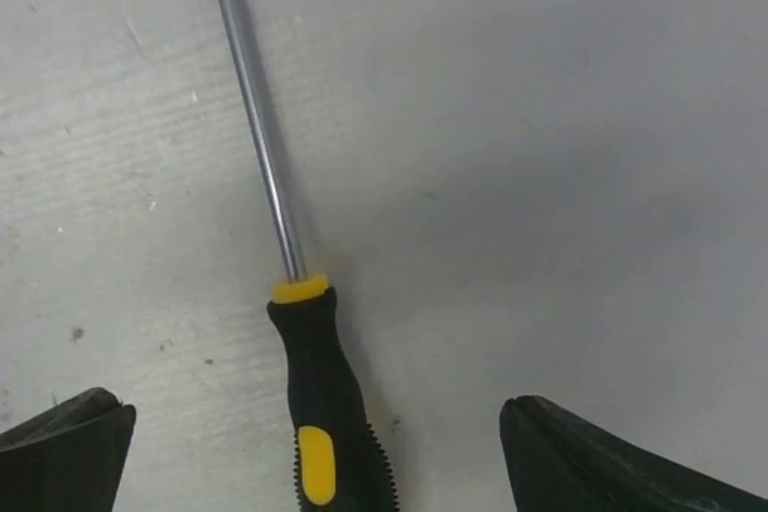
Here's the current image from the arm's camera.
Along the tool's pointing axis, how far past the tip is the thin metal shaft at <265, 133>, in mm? Approximately 74 mm.
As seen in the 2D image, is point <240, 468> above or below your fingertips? Below.
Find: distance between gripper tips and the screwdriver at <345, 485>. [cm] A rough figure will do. Approximately 5 cm.
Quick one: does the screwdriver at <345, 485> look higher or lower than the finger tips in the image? Lower.
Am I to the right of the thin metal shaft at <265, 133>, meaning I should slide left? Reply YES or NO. YES.
